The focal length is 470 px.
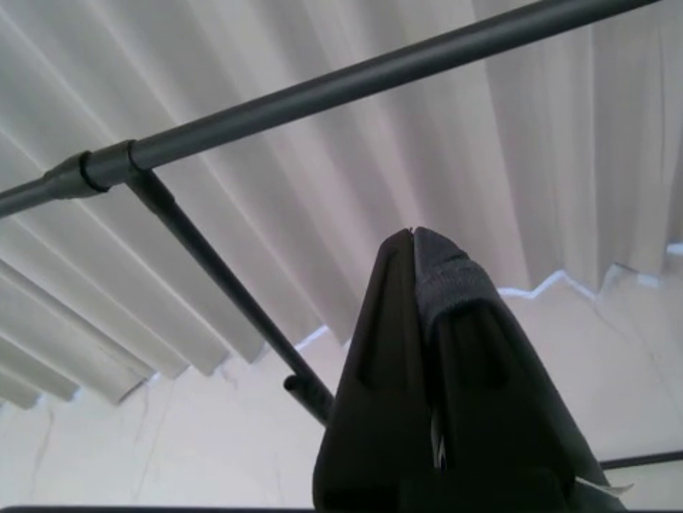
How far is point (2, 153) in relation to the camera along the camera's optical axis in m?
1.12

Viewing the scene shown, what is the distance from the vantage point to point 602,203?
3.805 feet

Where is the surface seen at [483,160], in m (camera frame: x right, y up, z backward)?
(0.357, 0.240, -1.135)

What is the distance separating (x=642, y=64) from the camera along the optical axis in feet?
3.04

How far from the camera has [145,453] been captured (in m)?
1.62

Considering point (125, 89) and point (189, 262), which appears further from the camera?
point (189, 262)

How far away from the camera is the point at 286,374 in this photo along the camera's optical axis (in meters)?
1.62

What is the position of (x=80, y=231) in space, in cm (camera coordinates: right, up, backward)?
(-70.7, 6.8, -131.1)

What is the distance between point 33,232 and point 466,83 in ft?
3.83

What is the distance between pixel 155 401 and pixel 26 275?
0.64 metres

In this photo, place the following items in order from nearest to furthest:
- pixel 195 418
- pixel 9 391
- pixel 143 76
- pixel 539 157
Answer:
pixel 143 76 → pixel 539 157 → pixel 195 418 → pixel 9 391

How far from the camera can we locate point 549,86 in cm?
98.7

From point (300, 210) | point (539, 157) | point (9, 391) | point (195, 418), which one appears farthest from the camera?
point (9, 391)

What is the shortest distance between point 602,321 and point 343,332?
0.81 metres

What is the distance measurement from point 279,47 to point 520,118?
557 millimetres

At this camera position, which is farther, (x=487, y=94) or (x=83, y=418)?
(x=83, y=418)

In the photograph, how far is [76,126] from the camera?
1094 millimetres

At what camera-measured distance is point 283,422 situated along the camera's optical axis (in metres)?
1.50

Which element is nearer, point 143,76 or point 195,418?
point 143,76

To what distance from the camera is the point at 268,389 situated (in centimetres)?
160.4

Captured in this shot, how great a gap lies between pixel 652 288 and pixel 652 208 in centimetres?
28.6

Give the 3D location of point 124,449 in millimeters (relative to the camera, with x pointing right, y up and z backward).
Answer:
(-756, -678, -1671)

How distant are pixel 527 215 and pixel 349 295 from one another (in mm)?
622
